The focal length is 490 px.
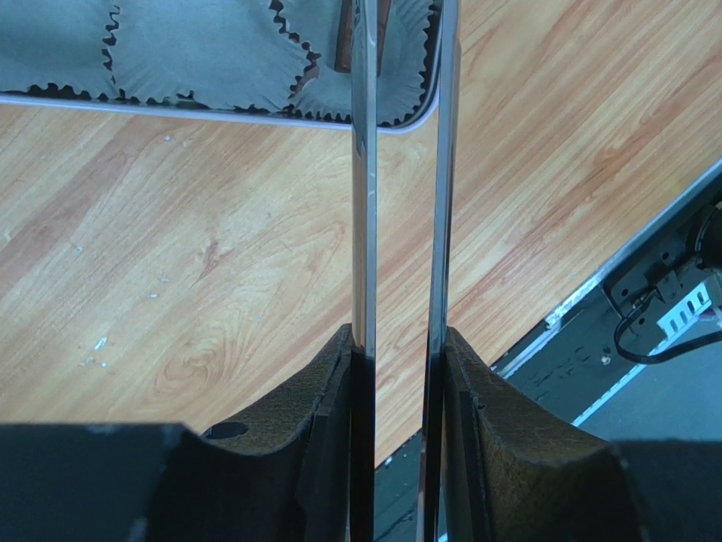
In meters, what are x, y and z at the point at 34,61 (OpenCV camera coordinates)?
(-0.116, -0.075, 0.184)

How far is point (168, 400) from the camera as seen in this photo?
0.295 m

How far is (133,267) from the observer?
0.254m

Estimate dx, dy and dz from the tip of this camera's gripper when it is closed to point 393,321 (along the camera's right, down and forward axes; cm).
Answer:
(1.0, 1.2, 16.6)

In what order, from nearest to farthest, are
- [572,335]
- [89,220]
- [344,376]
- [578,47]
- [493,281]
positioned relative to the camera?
[344,376]
[89,220]
[578,47]
[493,281]
[572,335]

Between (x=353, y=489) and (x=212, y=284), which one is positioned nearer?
(x=353, y=489)

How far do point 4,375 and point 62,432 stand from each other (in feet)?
0.920

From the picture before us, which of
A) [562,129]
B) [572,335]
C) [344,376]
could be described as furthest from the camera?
[572,335]

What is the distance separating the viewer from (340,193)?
26.6cm

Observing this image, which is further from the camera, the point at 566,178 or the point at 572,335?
the point at 572,335

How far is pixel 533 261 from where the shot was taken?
0.323 m

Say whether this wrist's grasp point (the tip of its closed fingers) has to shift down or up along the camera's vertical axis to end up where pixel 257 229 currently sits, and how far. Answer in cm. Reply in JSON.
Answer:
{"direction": "up", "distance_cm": 4.2}

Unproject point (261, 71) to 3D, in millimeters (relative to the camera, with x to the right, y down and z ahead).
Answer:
(-40, -81, 203)

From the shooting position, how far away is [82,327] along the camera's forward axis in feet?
0.856

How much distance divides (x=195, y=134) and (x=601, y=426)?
1.335 ft

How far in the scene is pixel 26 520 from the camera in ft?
0.103

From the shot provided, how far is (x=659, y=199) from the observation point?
13.02 inches

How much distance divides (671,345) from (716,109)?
0.201 m

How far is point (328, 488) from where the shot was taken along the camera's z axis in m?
0.079

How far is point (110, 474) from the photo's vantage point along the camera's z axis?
1.29 inches

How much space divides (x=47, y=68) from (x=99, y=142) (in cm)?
4.5

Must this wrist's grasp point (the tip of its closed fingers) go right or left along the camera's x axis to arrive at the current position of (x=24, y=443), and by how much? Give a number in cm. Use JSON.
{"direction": "left", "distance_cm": 3.5}

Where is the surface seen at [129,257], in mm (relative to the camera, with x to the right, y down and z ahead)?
(-114, -7, 252)

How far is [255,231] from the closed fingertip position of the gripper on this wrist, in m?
0.138

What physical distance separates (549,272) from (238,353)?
0.212m

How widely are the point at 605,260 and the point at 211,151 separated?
275 mm

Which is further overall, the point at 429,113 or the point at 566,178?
the point at 566,178
